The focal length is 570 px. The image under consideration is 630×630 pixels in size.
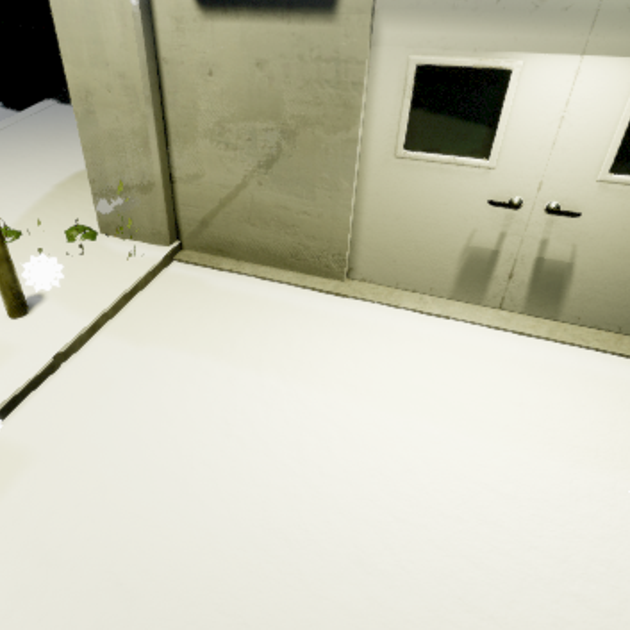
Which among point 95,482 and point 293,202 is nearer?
point 95,482

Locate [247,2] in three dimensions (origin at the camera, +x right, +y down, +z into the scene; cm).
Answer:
(-62, -253, 507)

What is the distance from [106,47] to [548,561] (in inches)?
218

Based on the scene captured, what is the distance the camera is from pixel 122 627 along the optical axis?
3.04 metres

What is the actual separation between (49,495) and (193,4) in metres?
4.28

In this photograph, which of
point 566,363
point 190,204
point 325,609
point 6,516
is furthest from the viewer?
point 190,204

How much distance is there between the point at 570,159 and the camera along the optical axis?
504 cm

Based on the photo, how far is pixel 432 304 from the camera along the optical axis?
5.93 m

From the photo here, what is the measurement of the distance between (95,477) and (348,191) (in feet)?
11.3

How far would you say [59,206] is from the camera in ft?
23.9

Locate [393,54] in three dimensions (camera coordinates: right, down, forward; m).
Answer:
(0.55, -2.01, 5.02)

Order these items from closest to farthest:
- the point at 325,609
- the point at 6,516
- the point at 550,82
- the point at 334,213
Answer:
the point at 325,609
the point at 6,516
the point at 550,82
the point at 334,213

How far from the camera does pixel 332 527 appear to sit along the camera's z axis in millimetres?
3749

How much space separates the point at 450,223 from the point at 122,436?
3472 millimetres

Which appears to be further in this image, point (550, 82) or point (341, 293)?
point (341, 293)

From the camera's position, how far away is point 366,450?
4329 mm

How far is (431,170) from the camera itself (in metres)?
5.41

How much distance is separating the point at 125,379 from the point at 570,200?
3.95 m

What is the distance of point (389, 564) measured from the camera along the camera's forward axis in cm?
355

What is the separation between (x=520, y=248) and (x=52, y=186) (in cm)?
602

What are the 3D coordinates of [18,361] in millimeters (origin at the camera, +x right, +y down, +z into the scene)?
(-2648, 408, 4716)

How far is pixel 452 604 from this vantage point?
11.1ft

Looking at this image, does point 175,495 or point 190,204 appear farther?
point 190,204
